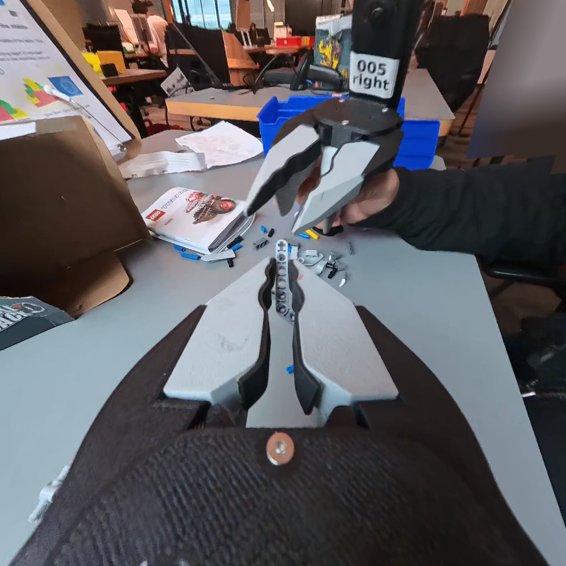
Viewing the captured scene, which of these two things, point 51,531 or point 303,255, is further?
point 303,255

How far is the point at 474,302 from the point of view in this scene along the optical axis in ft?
0.784

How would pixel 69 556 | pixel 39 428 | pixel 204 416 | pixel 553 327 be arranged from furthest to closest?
1. pixel 553 327
2. pixel 39 428
3. pixel 204 416
4. pixel 69 556

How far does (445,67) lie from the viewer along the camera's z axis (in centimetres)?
219.4

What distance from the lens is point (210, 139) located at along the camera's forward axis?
0.603m

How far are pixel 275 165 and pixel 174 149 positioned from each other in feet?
1.828

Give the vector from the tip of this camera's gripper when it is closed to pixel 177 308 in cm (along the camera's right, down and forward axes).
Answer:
(-10.4, 4.0, 8.4)

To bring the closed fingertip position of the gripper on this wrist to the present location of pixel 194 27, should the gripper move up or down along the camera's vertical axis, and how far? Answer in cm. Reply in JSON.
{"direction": "up", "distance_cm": 79.6}

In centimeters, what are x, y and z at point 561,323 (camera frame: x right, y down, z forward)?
(26.3, 3.9, 22.4)

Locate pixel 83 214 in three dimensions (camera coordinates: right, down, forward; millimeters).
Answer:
(-217, -74, 258)

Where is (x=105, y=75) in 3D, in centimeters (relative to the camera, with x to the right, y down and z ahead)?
(-116.1, -135.3, 155.2)

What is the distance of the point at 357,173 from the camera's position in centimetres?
16.3

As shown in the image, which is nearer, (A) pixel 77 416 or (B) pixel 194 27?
(A) pixel 77 416

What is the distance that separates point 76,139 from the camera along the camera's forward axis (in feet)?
0.733

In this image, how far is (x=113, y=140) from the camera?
354mm

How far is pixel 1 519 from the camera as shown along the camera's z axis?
131 millimetres

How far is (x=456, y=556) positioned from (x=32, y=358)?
0.940ft

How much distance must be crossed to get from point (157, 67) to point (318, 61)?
465.0 cm

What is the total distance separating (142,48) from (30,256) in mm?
5568

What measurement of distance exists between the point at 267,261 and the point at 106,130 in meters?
0.401

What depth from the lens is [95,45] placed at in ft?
9.413

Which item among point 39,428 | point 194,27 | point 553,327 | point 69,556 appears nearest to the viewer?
point 69,556

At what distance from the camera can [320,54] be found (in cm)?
73.7

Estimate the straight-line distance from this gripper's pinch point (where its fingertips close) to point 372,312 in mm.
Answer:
126

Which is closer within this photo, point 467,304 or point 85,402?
point 85,402

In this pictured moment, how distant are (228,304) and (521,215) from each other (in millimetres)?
343

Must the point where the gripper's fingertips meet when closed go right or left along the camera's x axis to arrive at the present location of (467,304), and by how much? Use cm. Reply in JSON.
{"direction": "right", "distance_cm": 18.5}
